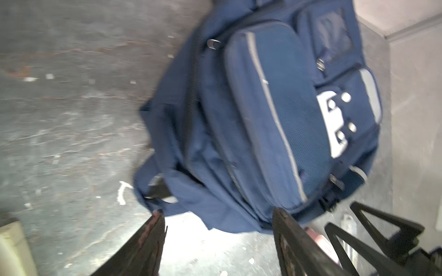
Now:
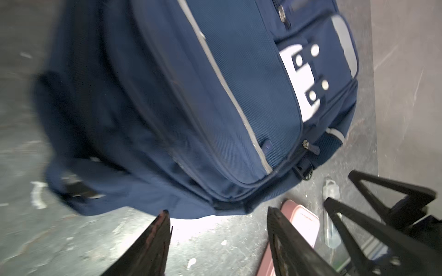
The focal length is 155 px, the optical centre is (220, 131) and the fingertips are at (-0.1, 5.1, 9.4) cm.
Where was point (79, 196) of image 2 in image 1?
[151, 198]
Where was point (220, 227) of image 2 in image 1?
[250, 245]
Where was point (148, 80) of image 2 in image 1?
[225, 114]
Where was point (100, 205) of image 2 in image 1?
[171, 209]
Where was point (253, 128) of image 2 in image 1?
[294, 160]
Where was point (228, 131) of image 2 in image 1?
[276, 161]
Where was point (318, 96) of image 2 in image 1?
[346, 136]
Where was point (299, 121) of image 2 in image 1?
[329, 157]
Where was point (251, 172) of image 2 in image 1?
[289, 198]
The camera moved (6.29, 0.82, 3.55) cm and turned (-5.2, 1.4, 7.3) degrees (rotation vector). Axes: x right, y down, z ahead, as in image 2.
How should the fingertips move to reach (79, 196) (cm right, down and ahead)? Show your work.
Same point in image 1: (151, 198)
Lens distortion: small
Corrected for the turn = (151, 198) rotated by (5.2, -1.4, -7.3) degrees = (157, 191)
Disparity in x = 157 - 79 = 78 px
Pixels from centre = 157 - 220 = -63 px
Depth = (focal length · move right - pixels from centre · move ahead) / disparity = (155 · 6.29 - (-63) · 3.55) / 78 = (974.95 - (-223.65)) / 78 = 1198.6 / 78 = 15.4 cm
Right of the camera ≈ -14.1 cm
Down from the camera ≈ 6.0 cm
Offset = (right, down, depth) - fingertips = (-14.1, 6.0, 15.4) - (-0.1, 5.1, 9.4) = (-14.0, 0.9, 6.0) cm
Between the fingers? no
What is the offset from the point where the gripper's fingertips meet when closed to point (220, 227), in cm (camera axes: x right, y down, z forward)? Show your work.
Same point in image 1: (250, 245)
Lens distortion: small
Corrected for the turn = (250, 245) rotated by (5.2, -1.4, -7.3) degrees = (257, 220)
Disparity in x = 257 - 220 = 37 px
Pixels from centre = 257 - 220 = 37 px
Depth = (focal length · move right - pixels from centre · move ahead) / disparity = (155 · 6.29 - 37 · 3.55) / 37 = (974.95 - 131.35) / 37 = 843.6 / 37 = 22.8 cm
Right of the camera ≈ 0.0 cm
Down from the camera ≈ 13.3 cm
Offset = (right, down, depth) - fingertips = (0.0, 13.3, 22.8) - (-0.1, 5.1, 9.4) = (0.1, 8.2, 13.4) cm
Between the fingers? no
